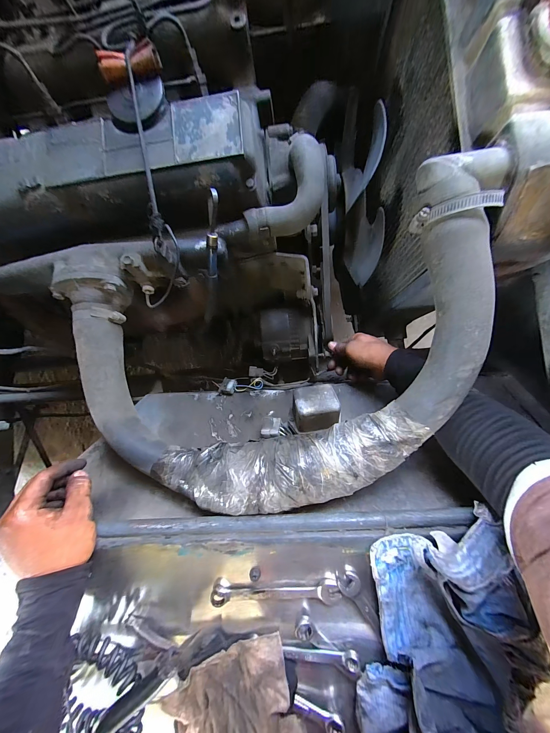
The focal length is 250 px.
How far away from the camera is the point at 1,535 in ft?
0.859

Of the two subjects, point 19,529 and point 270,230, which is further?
point 270,230

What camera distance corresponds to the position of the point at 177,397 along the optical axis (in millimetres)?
495

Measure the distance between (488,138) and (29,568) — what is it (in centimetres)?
63.4

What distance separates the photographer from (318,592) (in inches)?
11.28

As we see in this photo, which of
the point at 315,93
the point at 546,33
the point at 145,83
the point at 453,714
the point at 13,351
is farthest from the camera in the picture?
the point at 315,93

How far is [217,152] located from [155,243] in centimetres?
13.1

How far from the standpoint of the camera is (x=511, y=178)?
0.228 metres

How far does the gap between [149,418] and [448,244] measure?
0.491 metres

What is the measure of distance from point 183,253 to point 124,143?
13.9 cm

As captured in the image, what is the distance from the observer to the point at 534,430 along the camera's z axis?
0.246m

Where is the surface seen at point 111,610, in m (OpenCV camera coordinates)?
(-0.202, 0.302, 0.316)

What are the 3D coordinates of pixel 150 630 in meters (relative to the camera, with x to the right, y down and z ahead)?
(-0.149, 0.316, 0.306)

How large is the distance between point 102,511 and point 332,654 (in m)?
0.332

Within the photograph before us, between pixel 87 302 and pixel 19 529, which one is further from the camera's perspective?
pixel 87 302

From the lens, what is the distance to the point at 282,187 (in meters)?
0.414

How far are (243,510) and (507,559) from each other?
26.6 centimetres

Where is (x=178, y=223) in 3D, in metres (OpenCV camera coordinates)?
(-0.132, -0.198, 0.352)

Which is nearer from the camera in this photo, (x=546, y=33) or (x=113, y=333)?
(x=546, y=33)

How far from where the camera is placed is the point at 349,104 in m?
0.491

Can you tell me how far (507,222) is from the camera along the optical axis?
0.244m

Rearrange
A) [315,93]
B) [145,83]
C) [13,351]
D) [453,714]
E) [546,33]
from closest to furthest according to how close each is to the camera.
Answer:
[546,33] → [453,714] → [145,83] → [13,351] → [315,93]

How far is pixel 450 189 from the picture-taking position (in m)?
0.227
